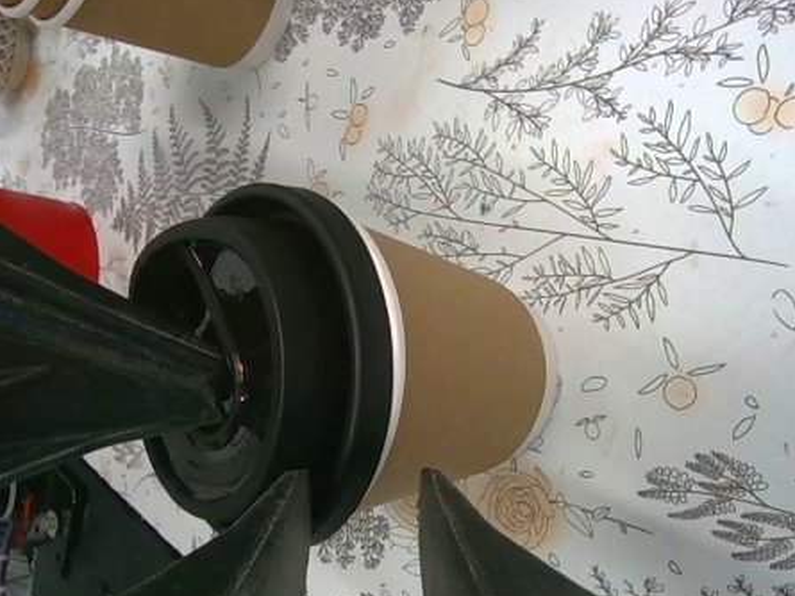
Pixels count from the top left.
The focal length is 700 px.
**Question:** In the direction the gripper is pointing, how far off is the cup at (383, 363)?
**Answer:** 0.018 meters.

